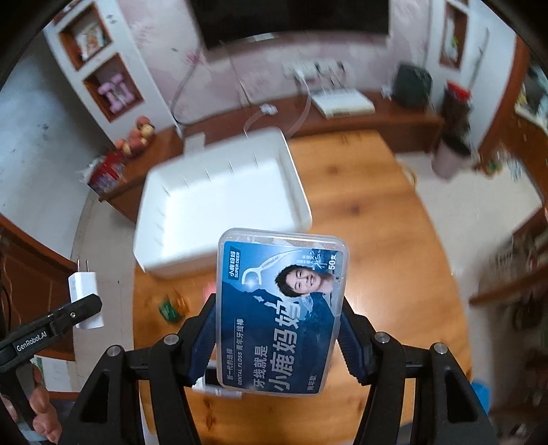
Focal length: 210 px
**Would you say the point at 278,375 is behind the point at 246,89, depth-wise, from the camera's view?**
No.

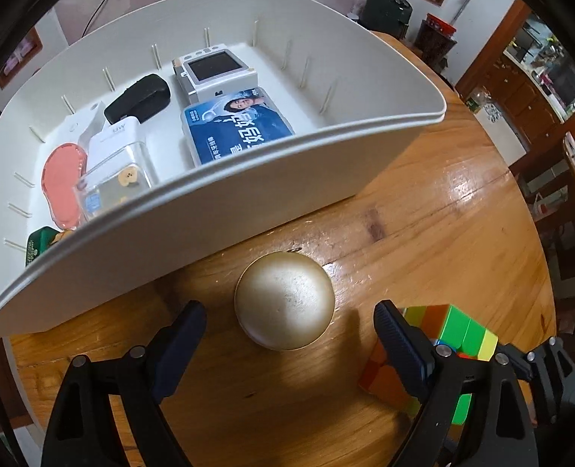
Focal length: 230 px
**Would you say the point at 315,55 is behind the point at 288,145, depth-wise, from the camera's view?**
Yes.

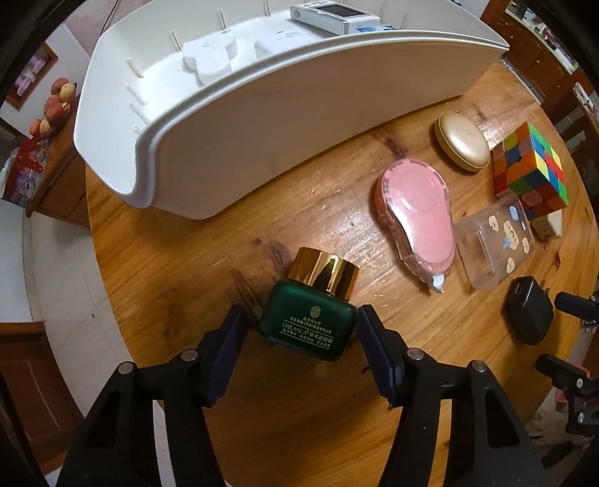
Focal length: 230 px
**Would you say the point at 239,427 is behind the point at 477,122, depth-wise, from the camera's view?**
No.

